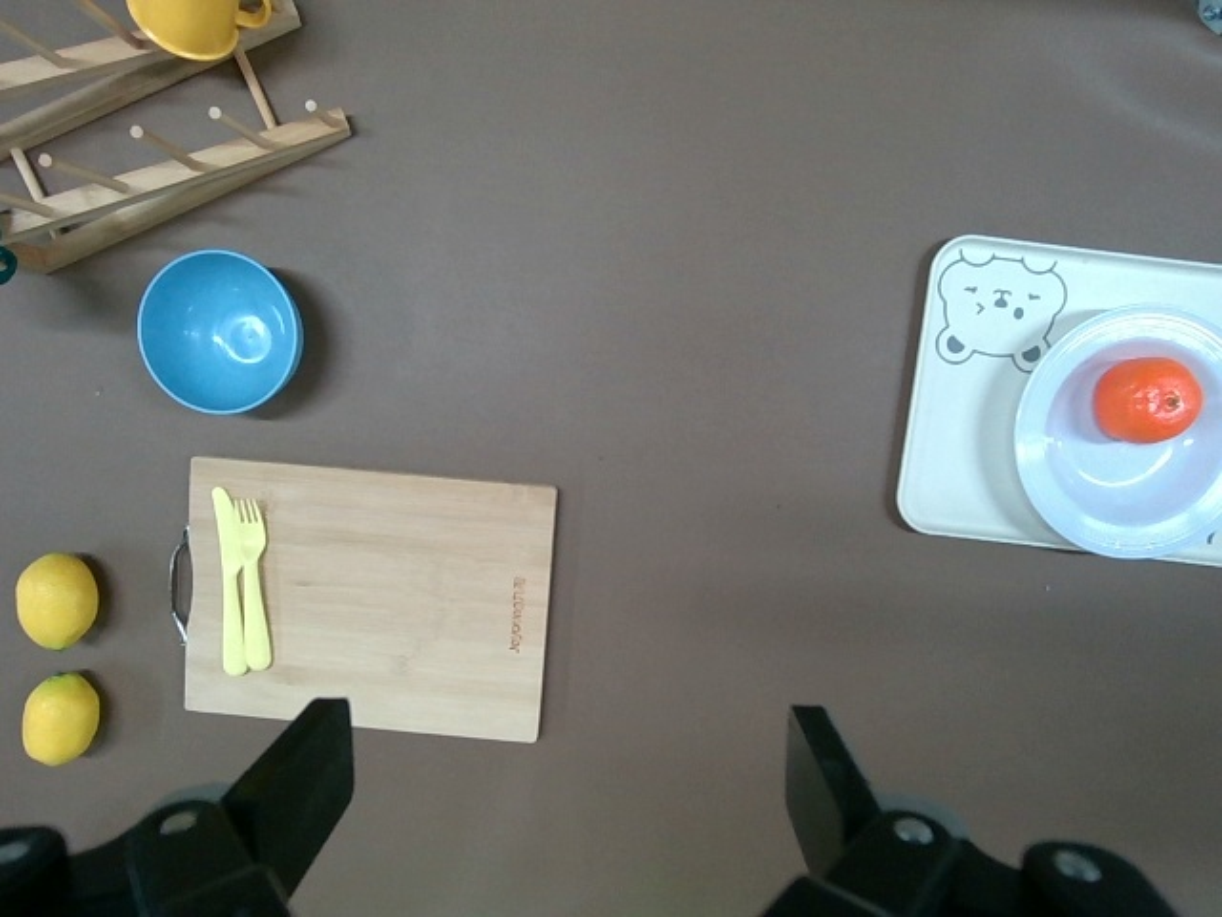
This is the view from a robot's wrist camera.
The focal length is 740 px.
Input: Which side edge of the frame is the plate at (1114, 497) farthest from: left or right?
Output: Left
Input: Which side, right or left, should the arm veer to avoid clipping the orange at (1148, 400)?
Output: Left
